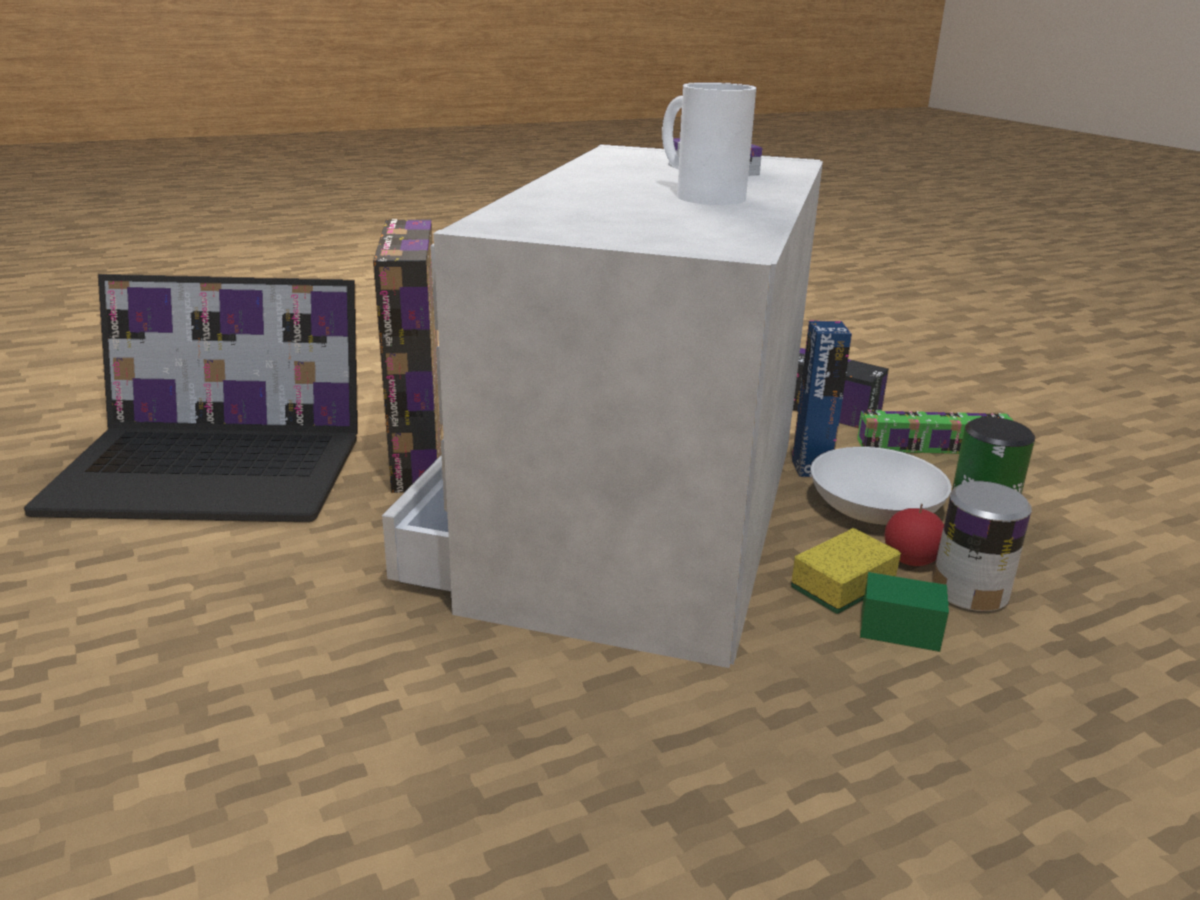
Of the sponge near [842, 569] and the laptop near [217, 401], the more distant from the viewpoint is the laptop.
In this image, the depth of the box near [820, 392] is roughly 3.8 feet.
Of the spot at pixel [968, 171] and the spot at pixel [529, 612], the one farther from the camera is the spot at pixel [968, 171].
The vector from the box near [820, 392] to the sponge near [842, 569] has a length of 0.9 feet.
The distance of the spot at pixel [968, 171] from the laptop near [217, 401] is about 9.1 feet.
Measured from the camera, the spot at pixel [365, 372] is 4.9 feet away.
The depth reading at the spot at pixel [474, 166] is 10.2 feet.
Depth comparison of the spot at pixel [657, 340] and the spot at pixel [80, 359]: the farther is the spot at pixel [80, 359].
